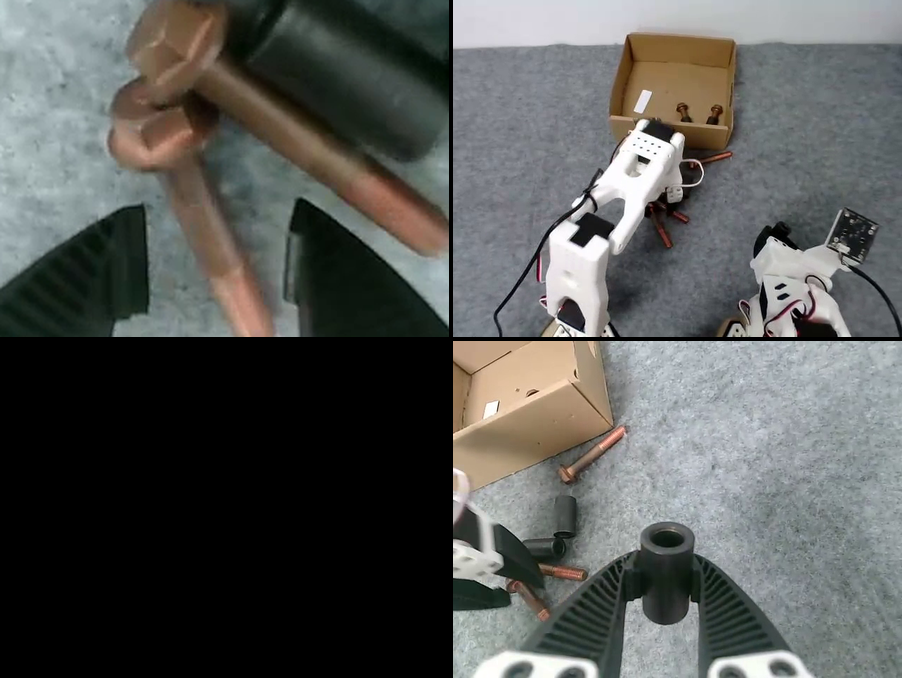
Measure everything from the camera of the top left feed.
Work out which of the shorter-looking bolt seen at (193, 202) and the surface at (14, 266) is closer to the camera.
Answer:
shorter-looking bolt seen at (193, 202)
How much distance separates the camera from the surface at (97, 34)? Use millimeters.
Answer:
126
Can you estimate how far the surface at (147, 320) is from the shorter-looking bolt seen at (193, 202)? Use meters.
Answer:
0.054
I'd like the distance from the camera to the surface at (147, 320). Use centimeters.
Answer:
17.6
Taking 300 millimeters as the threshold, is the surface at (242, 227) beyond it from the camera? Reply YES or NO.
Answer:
NO.
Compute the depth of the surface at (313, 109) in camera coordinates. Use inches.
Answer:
4.6
